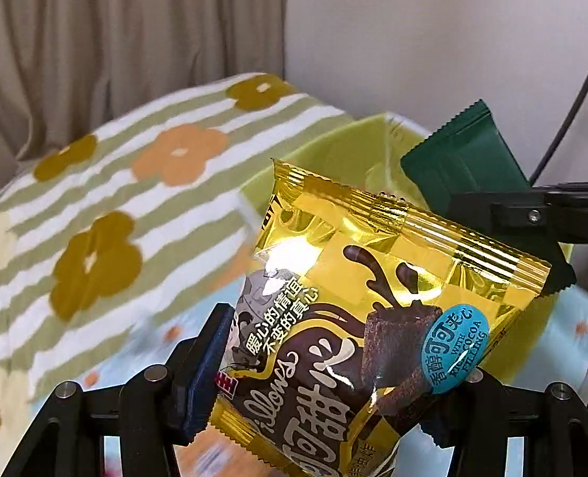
> How far does the point at column 393, row 39 sit from the point at column 163, row 77? In m, please. Answer in a sentence.
The 3D distance between the point at column 163, row 77 and the point at column 393, row 39 comes to 0.932 m.
> How far does the point at column 342, row 301 sit from the point at column 59, row 315? In m, please. Answer in a sentence.
The 3D distance between the point at column 59, row 315 and the point at column 342, row 301 comes to 0.791 m.
> How far does the point at column 318, row 320 sit from the point at column 101, row 259? In m, please. Answer in a sentence.
The 3D distance between the point at column 101, row 259 and the point at column 318, row 320 comes to 0.805 m.
> camera to the point at column 318, row 320 distance pls
In m, please. Answer in a sentence.
The distance from the camera to the point at column 318, row 320 comes out to 0.091 m.
> Tell me if the point at column 393, row 39 is farther away than the point at column 163, row 77.
Nope.
> Tell me the distance from the viewpoint to the point at column 59, row 315. In m, please. Answer in a sentence.
The point at column 59, row 315 has a depth from the camera of 0.609 m.
> How do the point at column 101, row 259 and the point at column 119, row 86 compare, which is closer to the camera? Answer in a sentence.
Comparing how far the point at column 101, row 259 and the point at column 119, row 86 are from the camera, the nearer is the point at column 101, row 259.
> How far does the camera sit from the point at column 342, row 301? In m, please. Answer in a sentence.
The point at column 342, row 301 has a depth from the camera of 0.089 m.
